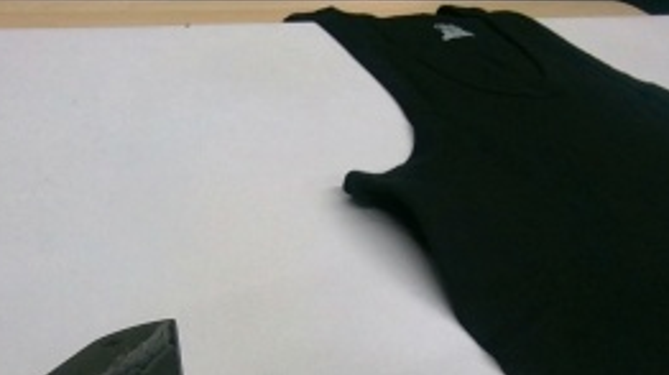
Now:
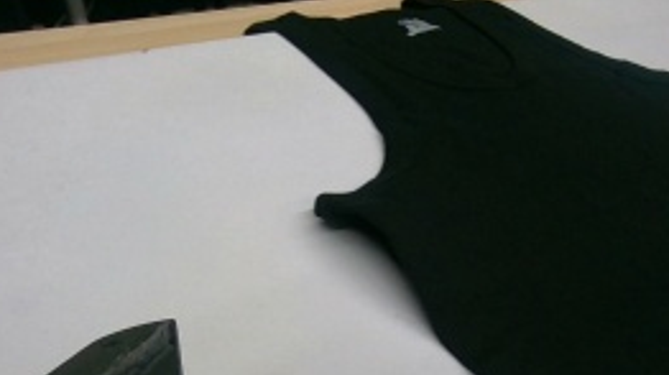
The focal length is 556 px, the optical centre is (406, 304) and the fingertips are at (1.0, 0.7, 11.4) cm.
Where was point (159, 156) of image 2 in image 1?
[193, 124]
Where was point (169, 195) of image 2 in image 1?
[200, 160]
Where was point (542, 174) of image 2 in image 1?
[566, 178]
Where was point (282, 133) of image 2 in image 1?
[315, 114]
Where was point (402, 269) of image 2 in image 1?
[425, 248]
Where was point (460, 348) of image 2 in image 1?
[479, 330]
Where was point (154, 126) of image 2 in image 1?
[191, 95]
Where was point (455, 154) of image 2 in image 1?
[483, 150]
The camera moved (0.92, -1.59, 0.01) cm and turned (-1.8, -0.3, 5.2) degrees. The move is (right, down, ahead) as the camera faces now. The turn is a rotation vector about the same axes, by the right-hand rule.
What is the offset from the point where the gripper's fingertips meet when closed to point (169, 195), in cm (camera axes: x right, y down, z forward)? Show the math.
Match in image 1: (200, 160)
Lens distortion: small
With the camera's turn undone = (200, 160) rotated by (1.8, 0.3, -5.2) degrees = (189, 161)
Parallax in y = 161 − 195 = -34 px
Pixels from centre = 161 − 304 = -143 px
Depth = (focal length × move down − pixels from centre × move ahead) / parallax = (556 × (-1.59) − (-143) × 0.01) / (-34) = (-884.04 − (-1.43)) / (-34) = -882.61 / (-34) = 26.0 cm
Right of the camera = (x − centre x) × depth / focal length = (169 − 406) × 26.0 / 556 = -11.1 cm
Down from the camera = (y − centre y) × depth / focal length = (195 − 304) × 26.0 / 556 = -5.1 cm
Offset = (right, down, depth) − fingertips = (-11.1, -5.1, 26.0) − (1.0, 0.7, 11.4) = (-12.1, -5.8, 14.6) cm
Between the fingers? no
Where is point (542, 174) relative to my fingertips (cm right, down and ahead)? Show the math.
Match in image 1: (566, 178)
Lens distortion: small
With the camera's turn undone = (566, 178) rotated by (1.8, 0.3, -5.2) degrees = (557, 145)
Parallax in y = 145 − 174 = -29 px
Pixels from centre = 145 − 304 = -159 px
Depth = (focal length × move down − pixels from centre × move ahead) / parallax = (556 × (-1.59) − (-159) × 0.01) / (-29) = (-884.04 − (-1.59)) / (-29) = -882.45 / (-29) = 30.4 cm
Right of the camera = (x − centre x) × depth / focal length = (542 − 406) × 30.4 / 556 = 7.4 cm
Down from the camera = (y − centre y) × depth / focal length = (174 − 304) × 30.4 / 556 = -7.1 cm
Offset = (right, down, depth) − fingertips = (7.4, -7.1, 30.4) − (1.0, 0.7, 11.4) = (6.4, -7.8, 19.0) cm
Between the fingers? no
